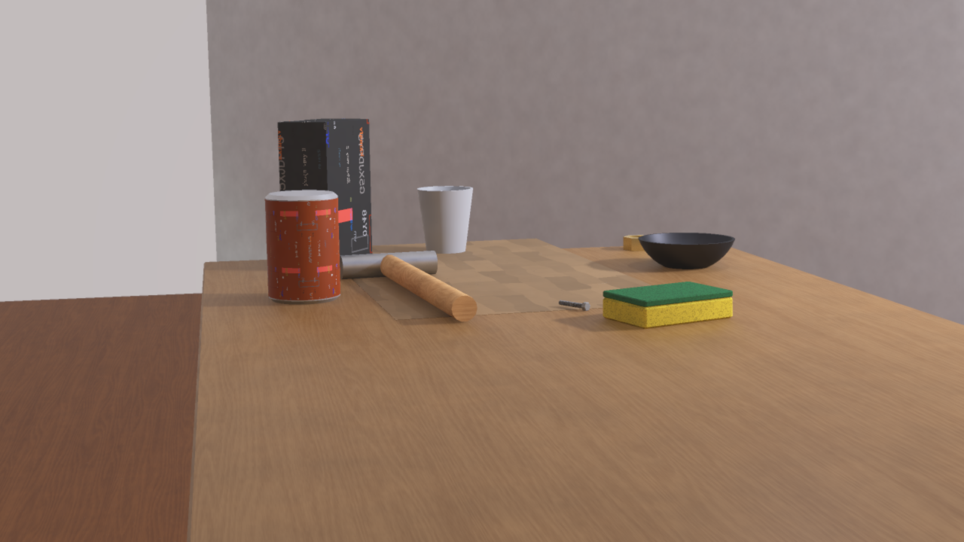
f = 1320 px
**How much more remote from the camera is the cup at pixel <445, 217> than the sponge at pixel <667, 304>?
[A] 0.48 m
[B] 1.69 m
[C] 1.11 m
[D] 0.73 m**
[A]

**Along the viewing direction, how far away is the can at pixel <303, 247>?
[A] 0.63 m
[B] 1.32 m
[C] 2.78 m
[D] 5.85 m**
[B]

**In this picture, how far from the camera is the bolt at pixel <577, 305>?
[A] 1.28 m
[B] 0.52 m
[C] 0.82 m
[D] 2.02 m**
[A]

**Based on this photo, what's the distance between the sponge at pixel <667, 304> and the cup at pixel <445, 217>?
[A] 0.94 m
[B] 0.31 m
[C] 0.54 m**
[C]

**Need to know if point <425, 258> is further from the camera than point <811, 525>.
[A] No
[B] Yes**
[B]

